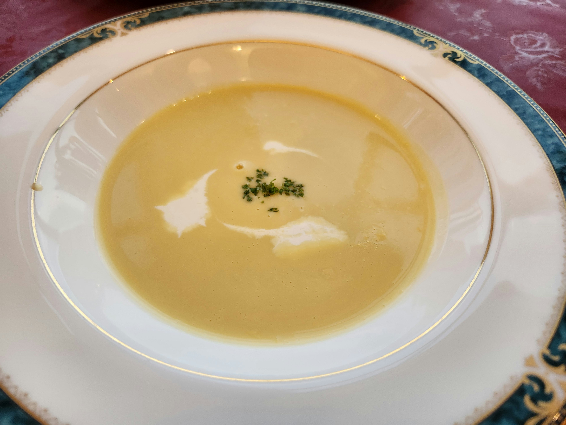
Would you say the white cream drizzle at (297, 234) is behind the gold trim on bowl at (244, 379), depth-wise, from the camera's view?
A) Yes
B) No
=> A
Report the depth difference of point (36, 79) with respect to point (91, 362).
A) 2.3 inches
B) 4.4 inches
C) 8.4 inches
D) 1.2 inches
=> A
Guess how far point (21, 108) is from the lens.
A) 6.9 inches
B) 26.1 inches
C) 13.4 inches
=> A
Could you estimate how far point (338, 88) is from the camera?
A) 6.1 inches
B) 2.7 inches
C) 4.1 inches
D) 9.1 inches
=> D
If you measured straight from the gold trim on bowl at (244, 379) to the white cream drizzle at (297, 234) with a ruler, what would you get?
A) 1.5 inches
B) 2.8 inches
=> B
